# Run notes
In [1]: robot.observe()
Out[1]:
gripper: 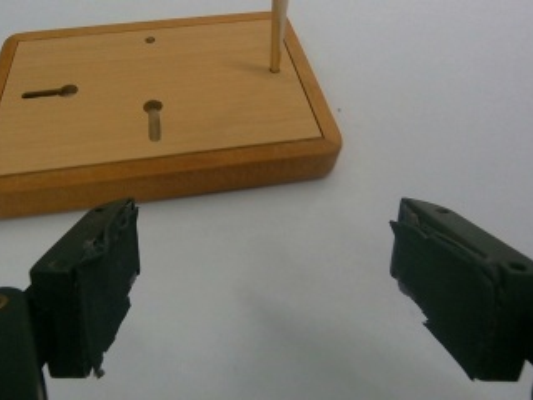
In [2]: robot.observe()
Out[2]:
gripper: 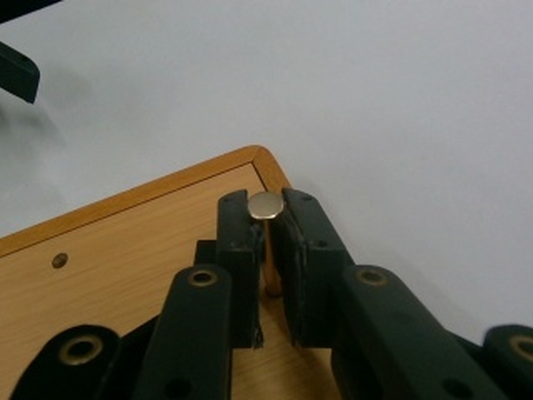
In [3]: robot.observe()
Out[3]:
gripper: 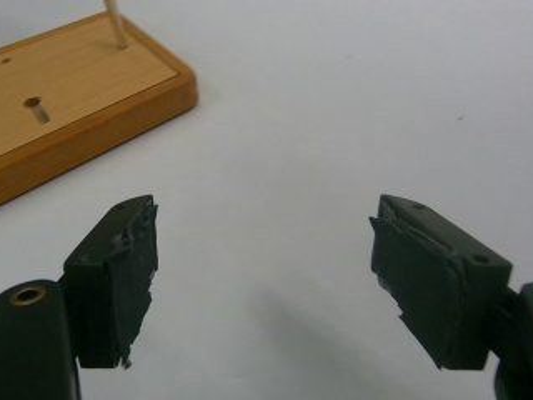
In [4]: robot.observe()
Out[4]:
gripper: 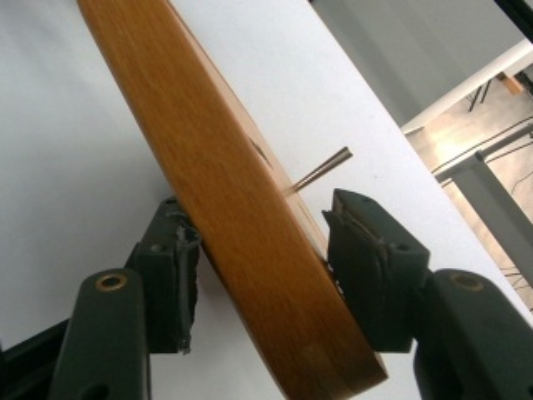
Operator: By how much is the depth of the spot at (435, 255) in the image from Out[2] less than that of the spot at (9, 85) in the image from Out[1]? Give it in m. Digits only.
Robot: 0.034
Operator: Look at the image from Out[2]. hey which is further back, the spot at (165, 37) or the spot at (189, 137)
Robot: spot at (165, 37)
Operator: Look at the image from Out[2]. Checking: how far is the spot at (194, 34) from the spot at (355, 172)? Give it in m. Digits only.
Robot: 0.163
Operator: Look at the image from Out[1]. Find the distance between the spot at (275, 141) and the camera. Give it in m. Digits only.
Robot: 0.171
